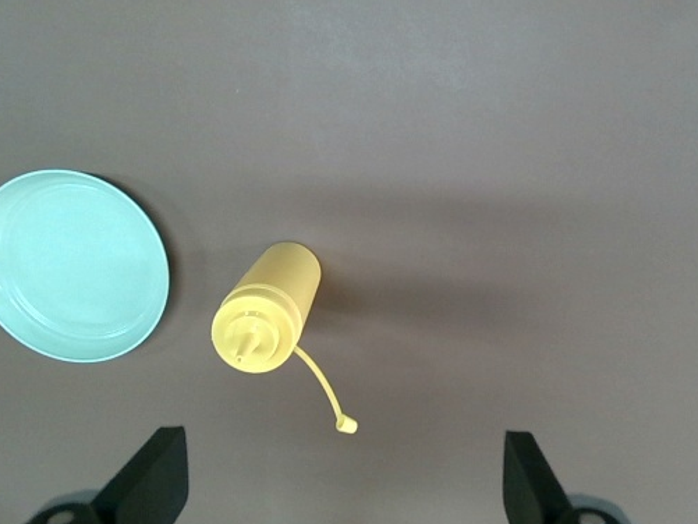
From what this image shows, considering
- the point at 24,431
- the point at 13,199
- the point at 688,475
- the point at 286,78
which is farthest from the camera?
the point at 24,431

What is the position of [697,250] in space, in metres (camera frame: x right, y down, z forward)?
(0.348, -0.012, 0.512)

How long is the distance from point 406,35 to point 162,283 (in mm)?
339

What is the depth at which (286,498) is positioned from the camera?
24.90 inches

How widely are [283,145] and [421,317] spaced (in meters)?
0.221

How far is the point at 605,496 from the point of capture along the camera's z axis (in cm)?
59.6

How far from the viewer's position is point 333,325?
0.569 metres

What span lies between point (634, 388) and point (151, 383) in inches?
20.59

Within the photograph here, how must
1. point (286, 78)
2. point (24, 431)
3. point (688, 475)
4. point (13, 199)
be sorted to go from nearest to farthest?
point (286, 78), point (13, 199), point (688, 475), point (24, 431)

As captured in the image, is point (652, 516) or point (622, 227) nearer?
point (622, 227)

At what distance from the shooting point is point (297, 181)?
53.3cm

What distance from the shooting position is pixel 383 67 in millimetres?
496

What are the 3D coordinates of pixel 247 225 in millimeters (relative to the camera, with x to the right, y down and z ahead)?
(-101, -37, 549)

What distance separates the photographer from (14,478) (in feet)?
2.157

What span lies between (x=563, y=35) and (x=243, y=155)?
0.321 m

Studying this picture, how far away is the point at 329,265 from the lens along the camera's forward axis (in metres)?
0.552

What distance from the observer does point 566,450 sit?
58.4cm

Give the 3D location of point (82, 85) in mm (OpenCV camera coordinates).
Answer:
(-255, -169, 528)

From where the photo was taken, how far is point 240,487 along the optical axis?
2.079 ft

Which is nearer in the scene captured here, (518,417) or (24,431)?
(518,417)

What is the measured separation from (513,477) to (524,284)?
0.423 metres

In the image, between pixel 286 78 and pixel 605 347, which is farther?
pixel 605 347

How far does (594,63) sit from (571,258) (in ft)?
0.613
